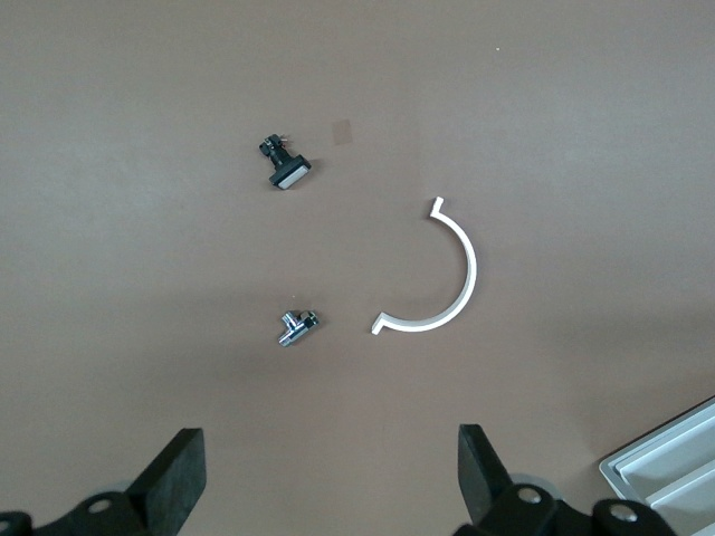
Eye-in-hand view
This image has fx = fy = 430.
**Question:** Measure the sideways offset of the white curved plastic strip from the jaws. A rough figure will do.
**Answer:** 42 mm to the right

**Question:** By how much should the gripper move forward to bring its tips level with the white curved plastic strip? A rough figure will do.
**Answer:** 399 mm

